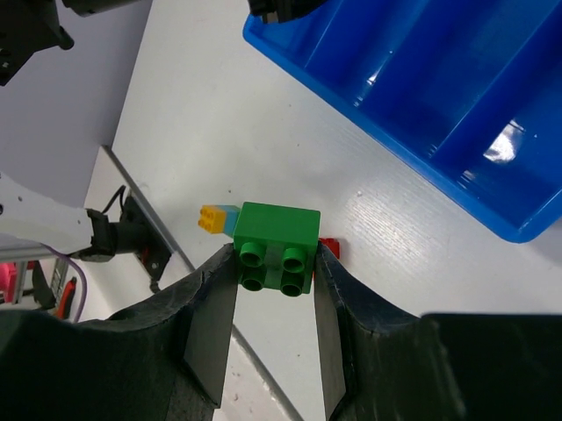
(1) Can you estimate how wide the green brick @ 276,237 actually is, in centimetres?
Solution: about 3.1 centimetres
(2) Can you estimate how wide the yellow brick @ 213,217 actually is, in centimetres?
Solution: about 3.4 centimetres
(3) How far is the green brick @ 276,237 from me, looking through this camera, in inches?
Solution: about 5.1 inches
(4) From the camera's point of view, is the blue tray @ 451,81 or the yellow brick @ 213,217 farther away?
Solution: the yellow brick
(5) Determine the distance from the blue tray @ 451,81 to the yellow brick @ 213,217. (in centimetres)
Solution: about 31.7 centimetres
